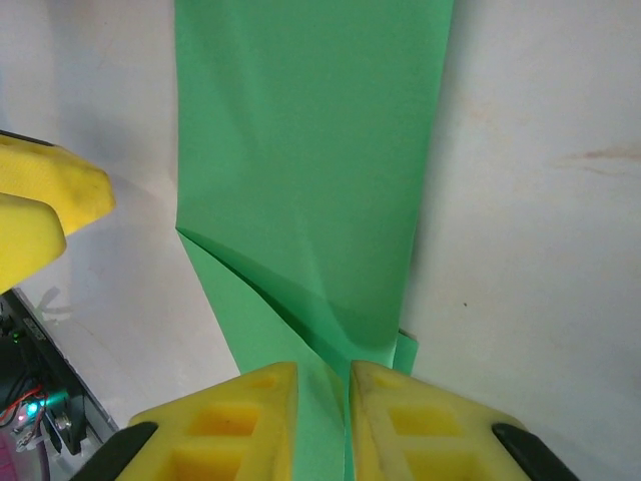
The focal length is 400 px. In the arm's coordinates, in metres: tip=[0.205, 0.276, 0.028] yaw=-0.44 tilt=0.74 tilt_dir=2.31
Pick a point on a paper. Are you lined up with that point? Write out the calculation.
Paper: pixel (307, 97)
Going straight down, the gripper lands at: (363, 356)
Error right in the picture: about -0.020 m
Error up in the picture: about 0.068 m
Picture right, in the arm's axes = (cos(yaw), sin(yaw)) = (cos(-0.44), sin(-0.44)) = (0.905, -0.426)
Picture up, in the arm's axes = (-sin(yaw), cos(yaw)) = (0.426, 0.905)
Move = error right * picture right + error up * picture up = -0.020 * (0.905, -0.426) + 0.068 * (0.426, 0.905) = (0.011, 0.070) m
Goal = tip + move = (0.205, 0.276) + (0.011, 0.070) = (0.216, 0.346) m
Distance to move = sqrt(0.011^2 + 0.070^2) = 0.071 m
Lined up (within 0.02 m)? 0.071 >= 0.02, so no
